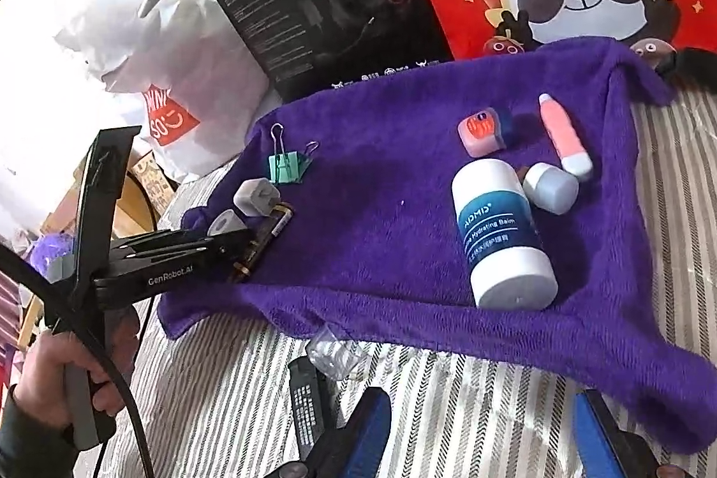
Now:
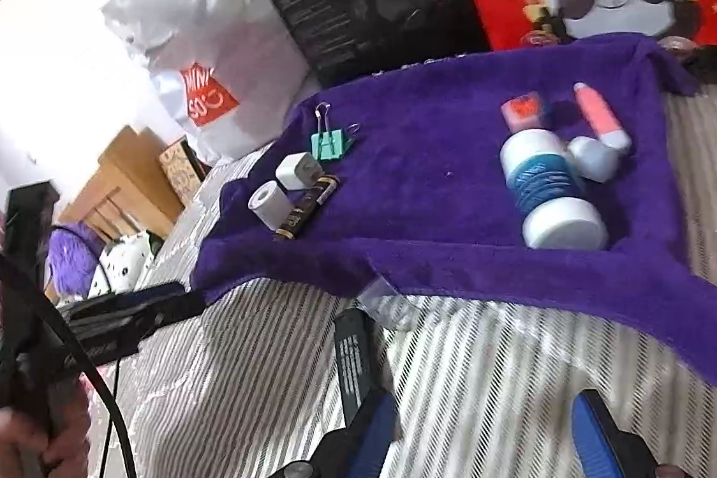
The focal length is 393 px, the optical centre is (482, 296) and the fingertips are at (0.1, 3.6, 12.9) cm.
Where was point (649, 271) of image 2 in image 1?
[603, 338]
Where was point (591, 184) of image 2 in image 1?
[548, 219]
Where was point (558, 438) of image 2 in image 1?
out of view
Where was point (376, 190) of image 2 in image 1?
[329, 222]
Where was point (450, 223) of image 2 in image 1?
[400, 266]
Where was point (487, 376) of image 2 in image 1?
[436, 431]
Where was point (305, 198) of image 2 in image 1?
[260, 229]
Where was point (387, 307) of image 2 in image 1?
[339, 354]
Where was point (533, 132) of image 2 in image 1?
[486, 162]
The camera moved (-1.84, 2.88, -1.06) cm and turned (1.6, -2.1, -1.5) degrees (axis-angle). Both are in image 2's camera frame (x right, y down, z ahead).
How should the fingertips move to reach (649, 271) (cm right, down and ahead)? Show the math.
Same point in image 1: (603, 338)
Lens distortion: small
Corrected for the turn = (603, 338) rotated by (-1.6, 2.1, 1.5) degrees = (618, 353)
Shift in y = 353 − 271 = 82 px
Pixels from centre = 353 − 296 = 57 px
Depth = (focal length × move down − pixels from centre × move ahead) / shift = (393 × 2.88 − 57 × (-1.06)) / 82 = (1131.84 − (-60.42)) / 82 = 1192.26 / 82 = 14.5 cm
Right of the camera ≈ 6.6 cm
Down from the camera ≈ -1.0 cm
From the fingertips = (right, down, depth) − fingertips = (6.6, -1.0, 14.5) − (0.1, 3.6, 12.9) = (6.5, -4.6, 1.6) cm
Between the fingers? no
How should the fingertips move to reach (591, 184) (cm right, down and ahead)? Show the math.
Same point in image 1: (548, 219)
Lens distortion: too large to triangulate
Depth by eye ≈ 21.5 cm
Right of the camera ≈ 6.3 cm
Down from the camera ≈ -6.5 cm
From the fingertips = (right, down, depth) − fingertips = (6.3, -6.5, 21.5) − (0.1, 3.6, 12.9) = (6.2, -10.1, 8.6) cm
Between the fingers? no
